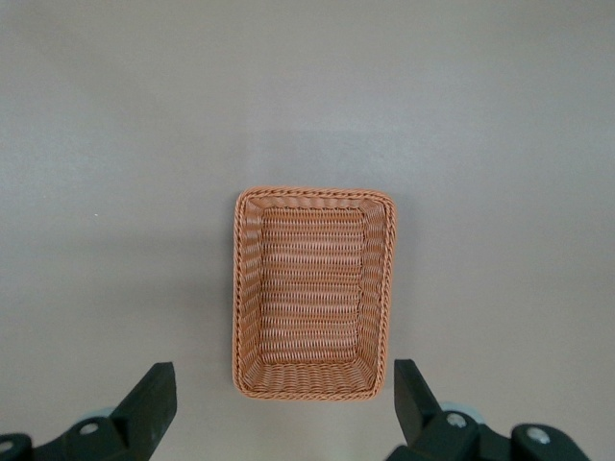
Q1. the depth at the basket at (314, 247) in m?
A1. approx. 0.626 metres

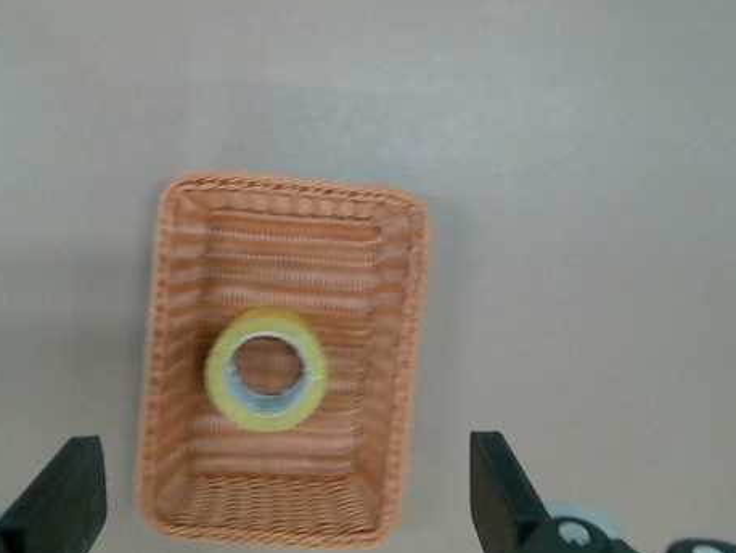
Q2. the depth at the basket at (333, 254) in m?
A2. approx. 0.620 metres

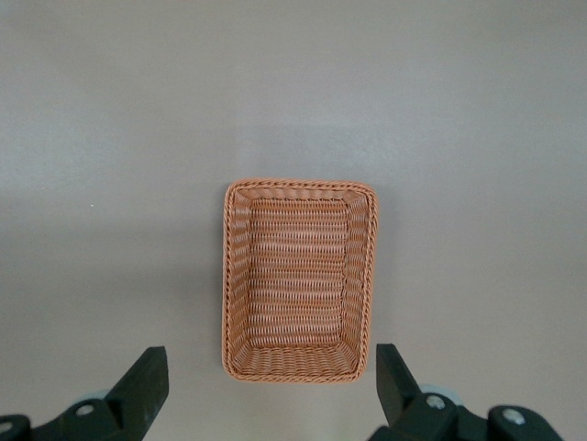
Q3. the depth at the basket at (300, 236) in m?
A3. approx. 0.627 metres

